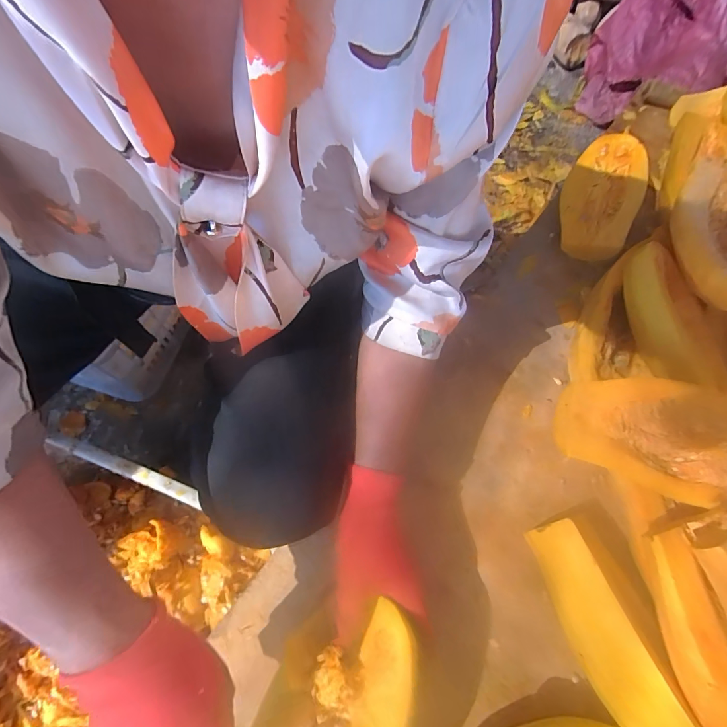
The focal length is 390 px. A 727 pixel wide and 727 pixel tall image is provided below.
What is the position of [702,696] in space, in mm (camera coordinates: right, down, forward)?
(225, 221, 259)

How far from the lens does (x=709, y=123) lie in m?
0.58

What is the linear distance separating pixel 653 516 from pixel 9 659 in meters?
0.70

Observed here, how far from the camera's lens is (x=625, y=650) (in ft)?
0.94

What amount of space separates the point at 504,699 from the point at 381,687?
0.14 m

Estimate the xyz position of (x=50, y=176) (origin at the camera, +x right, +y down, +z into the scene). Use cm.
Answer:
(-14.6, -8.7, 18.1)

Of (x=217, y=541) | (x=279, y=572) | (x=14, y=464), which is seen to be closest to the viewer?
(x=14, y=464)

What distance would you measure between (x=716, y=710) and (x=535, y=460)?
21.9 centimetres

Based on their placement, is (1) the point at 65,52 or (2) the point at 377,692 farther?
(2) the point at 377,692

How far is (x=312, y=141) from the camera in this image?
0.22m

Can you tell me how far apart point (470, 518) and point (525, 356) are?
0.703ft

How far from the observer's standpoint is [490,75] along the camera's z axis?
0.18 metres

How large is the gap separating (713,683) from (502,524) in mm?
177

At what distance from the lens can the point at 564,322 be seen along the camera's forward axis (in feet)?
1.69

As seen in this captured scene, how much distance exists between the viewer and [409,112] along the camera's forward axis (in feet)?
0.61

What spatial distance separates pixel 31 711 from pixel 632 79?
1.57m

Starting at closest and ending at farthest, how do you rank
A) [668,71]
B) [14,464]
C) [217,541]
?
[14,464]
[217,541]
[668,71]

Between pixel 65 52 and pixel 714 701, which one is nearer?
pixel 65 52

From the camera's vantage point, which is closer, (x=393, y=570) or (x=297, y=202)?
(x=297, y=202)

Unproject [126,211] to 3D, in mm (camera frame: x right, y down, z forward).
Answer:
(-131, -84, 216)

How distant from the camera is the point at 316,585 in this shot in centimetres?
36.8

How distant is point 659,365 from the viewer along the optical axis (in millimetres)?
401

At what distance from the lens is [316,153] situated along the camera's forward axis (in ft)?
0.75
